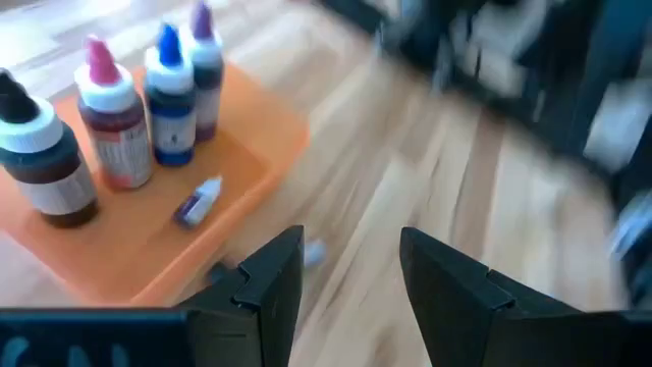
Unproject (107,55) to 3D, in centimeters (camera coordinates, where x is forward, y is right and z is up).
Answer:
(17.7, -12.0, 7.1)

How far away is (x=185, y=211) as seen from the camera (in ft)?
0.805

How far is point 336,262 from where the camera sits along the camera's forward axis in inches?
11.32

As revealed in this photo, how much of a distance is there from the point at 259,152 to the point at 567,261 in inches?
15.23

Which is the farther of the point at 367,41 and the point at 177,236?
the point at 367,41

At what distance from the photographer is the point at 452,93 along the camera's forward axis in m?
0.515

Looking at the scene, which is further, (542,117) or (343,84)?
(542,117)

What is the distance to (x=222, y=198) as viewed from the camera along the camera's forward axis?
0.282 m

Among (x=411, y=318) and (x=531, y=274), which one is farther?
(x=531, y=274)

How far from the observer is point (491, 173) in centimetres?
43.6

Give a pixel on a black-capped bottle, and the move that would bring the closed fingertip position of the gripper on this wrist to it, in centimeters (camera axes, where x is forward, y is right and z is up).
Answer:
(41,153), offset (5.8, -15.8, 3.6)

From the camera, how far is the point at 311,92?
396 mm

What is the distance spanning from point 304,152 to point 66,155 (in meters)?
0.202

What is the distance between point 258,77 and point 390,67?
0.213 m

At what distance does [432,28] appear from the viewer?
48.1 centimetres

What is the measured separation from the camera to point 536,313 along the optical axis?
0.057 metres

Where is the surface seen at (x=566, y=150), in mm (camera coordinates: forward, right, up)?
(518, 378, 58)

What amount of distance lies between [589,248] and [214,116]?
48.3 cm
